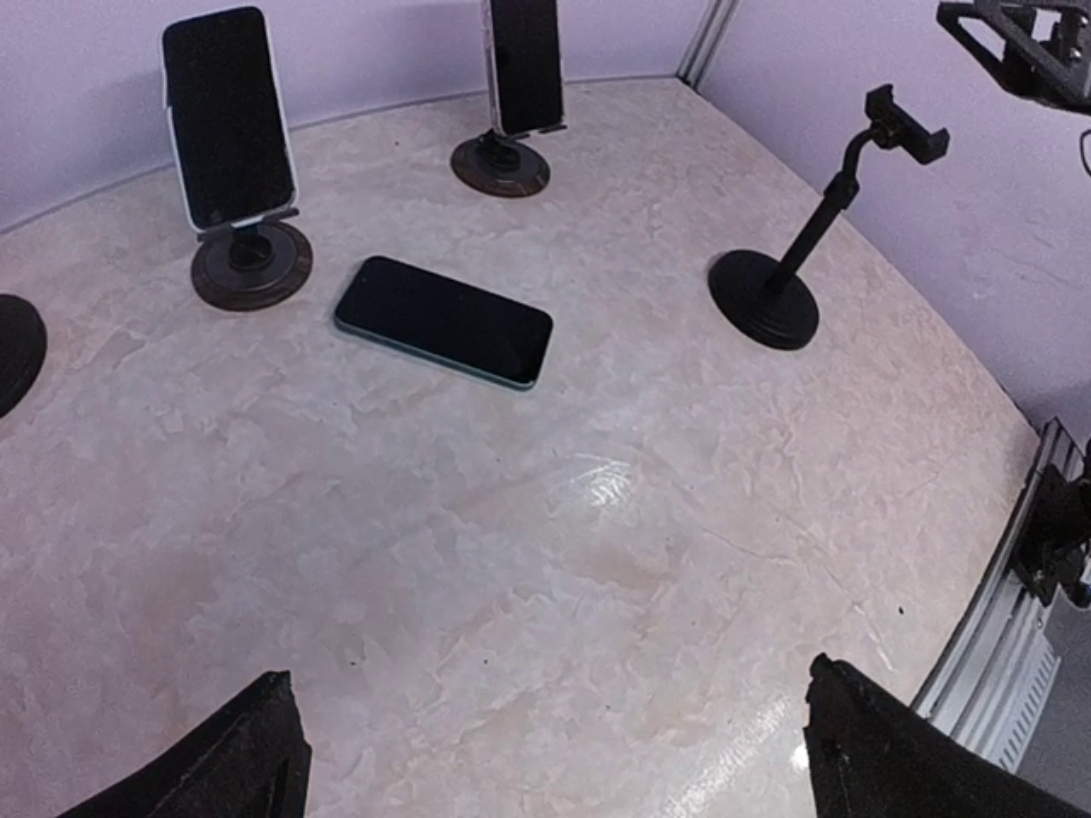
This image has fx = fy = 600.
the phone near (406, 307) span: 0.145 metres
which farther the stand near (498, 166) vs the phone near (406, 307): the stand
